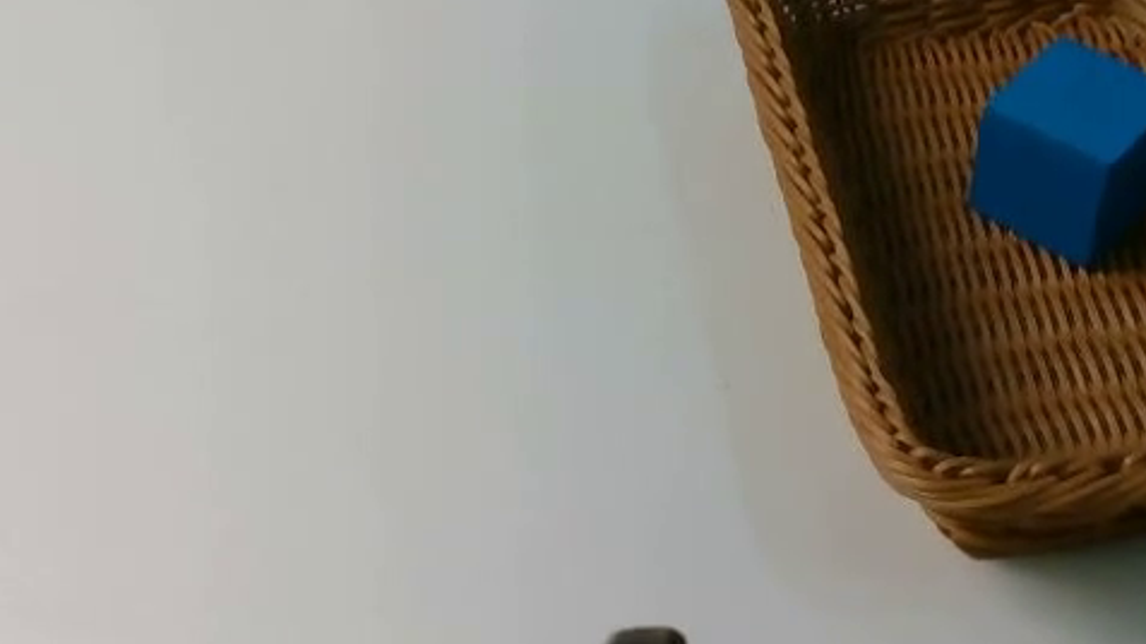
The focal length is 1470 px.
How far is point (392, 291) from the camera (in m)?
0.542
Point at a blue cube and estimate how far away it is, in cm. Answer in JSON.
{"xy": [1077, 135], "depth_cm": 49.8}
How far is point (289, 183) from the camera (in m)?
0.582
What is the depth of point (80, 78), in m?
0.627
